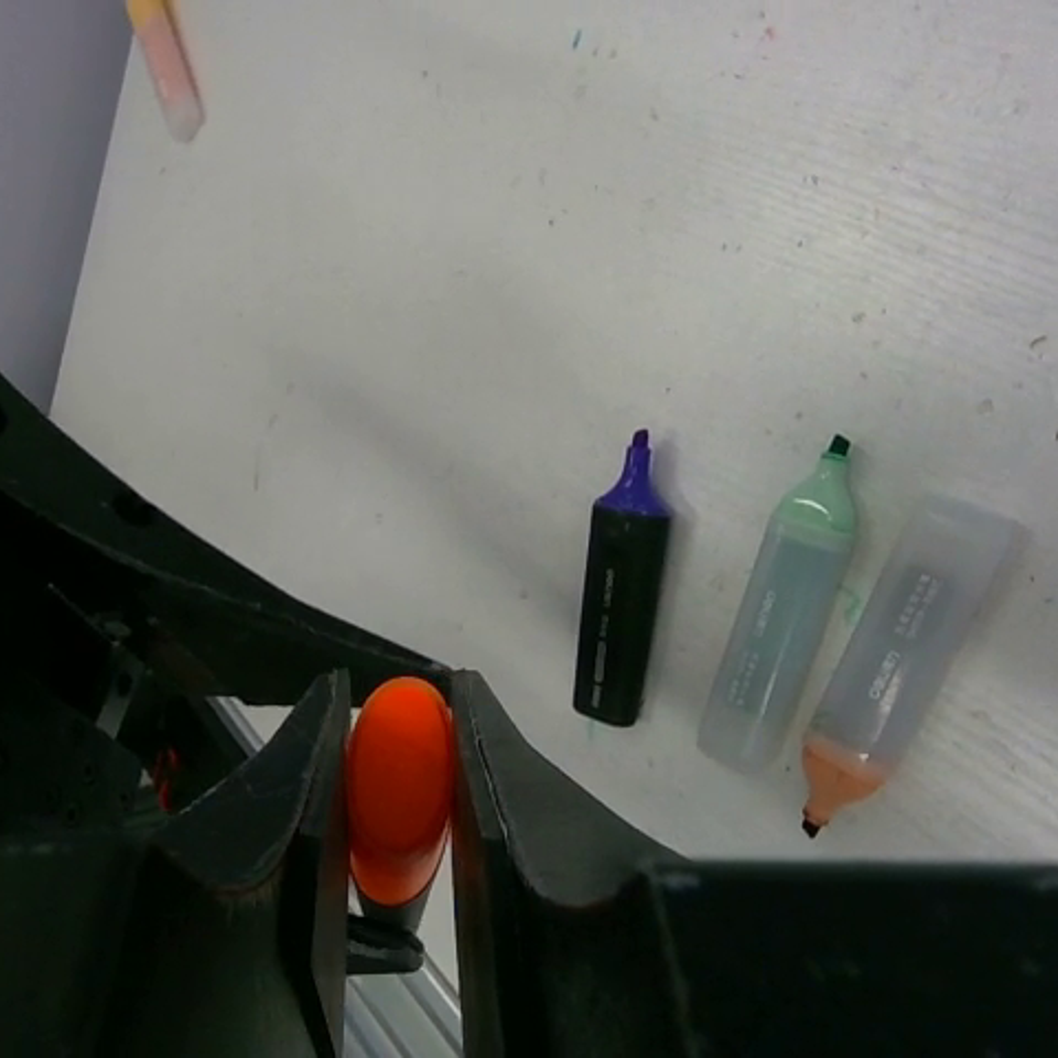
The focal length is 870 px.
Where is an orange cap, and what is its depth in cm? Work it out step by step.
Position in the image: (400, 772)
Edge pixels: (400, 677), (400, 904)
Apparent size = 904 - 677 = 227 px
True size: about 3.4 cm
Distance = focal length * true size / apparent size = 870 * 3.4 / 227 = 13.0 cm
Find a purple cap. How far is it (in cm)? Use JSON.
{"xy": [635, 497], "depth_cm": 28.1}
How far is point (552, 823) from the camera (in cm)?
8.1
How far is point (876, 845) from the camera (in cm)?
24.3
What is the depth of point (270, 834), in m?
0.078
